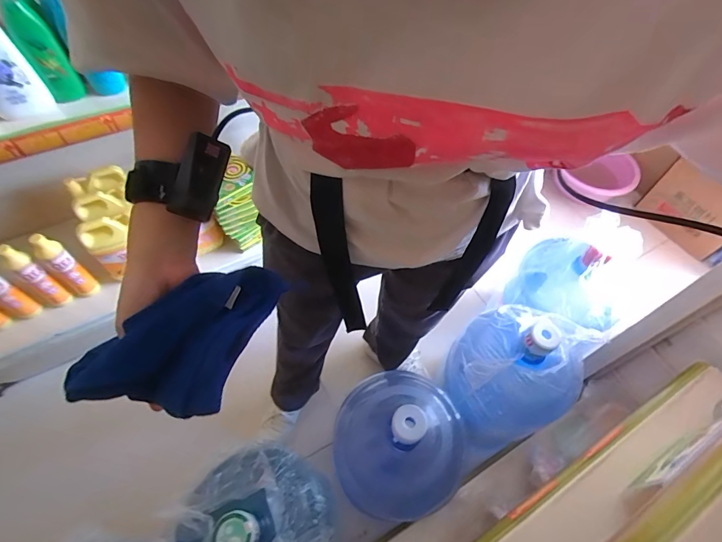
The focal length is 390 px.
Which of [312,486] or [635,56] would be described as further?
[312,486]

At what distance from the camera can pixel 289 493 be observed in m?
0.66

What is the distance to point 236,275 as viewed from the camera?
0.34m

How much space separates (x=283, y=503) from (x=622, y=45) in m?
0.72

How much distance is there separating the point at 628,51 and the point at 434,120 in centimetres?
9.1

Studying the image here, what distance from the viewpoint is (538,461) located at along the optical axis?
793mm

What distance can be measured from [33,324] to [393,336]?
0.93 metres

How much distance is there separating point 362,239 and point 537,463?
2.261ft

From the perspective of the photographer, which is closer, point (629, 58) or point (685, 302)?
point (629, 58)

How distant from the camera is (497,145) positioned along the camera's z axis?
8.21 inches

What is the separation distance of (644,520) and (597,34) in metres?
0.34

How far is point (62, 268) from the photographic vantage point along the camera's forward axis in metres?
1.01

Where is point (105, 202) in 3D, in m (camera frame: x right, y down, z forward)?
(-0.670, -0.182, 1.045)

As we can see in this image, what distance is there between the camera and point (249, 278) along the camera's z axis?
1.125ft

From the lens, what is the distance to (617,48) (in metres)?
0.16

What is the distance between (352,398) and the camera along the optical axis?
0.79 metres

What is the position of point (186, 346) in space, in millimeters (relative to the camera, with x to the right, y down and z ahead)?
(-144, 62, 330)

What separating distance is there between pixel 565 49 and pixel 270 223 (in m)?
0.36

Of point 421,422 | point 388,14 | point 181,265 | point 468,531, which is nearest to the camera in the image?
point 388,14

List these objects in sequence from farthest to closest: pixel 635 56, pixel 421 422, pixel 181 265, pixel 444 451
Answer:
pixel 444 451
pixel 421 422
pixel 181 265
pixel 635 56

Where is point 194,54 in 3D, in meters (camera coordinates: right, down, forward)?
(-0.121, -0.159, 0.284)

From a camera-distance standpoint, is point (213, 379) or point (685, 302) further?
point (685, 302)

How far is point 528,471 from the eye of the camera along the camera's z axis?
2.572 feet
